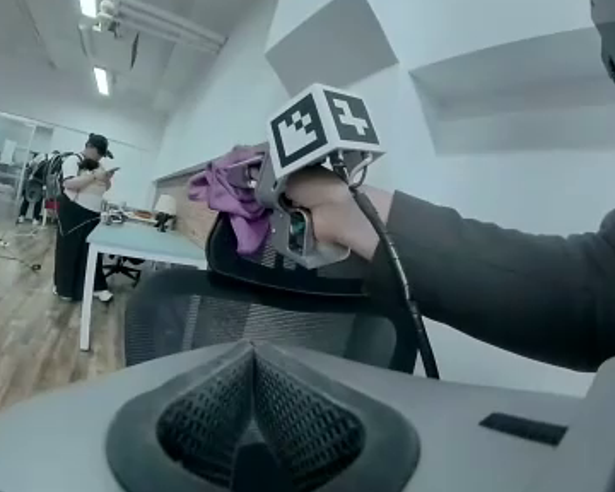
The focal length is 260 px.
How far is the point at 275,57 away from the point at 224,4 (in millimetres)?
2131

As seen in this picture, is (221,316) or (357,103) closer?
(357,103)

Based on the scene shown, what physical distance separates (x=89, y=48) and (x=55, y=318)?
3324mm

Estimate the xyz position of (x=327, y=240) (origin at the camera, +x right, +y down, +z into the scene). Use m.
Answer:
(0.020, -0.006, 0.261)

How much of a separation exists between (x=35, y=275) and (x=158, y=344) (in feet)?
9.510

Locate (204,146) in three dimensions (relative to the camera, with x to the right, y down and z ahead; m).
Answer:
(-0.818, -0.810, 1.845)

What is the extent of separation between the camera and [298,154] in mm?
214

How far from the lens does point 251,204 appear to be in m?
0.324

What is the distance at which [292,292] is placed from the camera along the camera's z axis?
0.420 m

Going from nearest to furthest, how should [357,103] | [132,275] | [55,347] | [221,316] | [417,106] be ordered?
[357,103] < [221,316] < [417,106] < [55,347] < [132,275]

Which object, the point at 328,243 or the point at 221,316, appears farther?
the point at 221,316

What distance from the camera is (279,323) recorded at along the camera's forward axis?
42.8cm

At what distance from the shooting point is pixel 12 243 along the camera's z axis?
6.795 ft

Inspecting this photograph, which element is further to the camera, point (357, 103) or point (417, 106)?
point (417, 106)

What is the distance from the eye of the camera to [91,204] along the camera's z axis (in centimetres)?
168.1

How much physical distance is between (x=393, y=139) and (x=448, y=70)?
0.704 feet

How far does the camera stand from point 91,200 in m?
1.678

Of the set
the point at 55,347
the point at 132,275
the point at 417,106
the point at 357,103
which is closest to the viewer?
the point at 357,103

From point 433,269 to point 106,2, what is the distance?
3.115 meters

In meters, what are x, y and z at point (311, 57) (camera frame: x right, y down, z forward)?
(0.034, -0.537, 0.627)

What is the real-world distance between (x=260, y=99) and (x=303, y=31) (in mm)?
703

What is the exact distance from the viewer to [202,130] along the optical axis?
1.967 m

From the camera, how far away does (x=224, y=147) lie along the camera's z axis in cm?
148.6
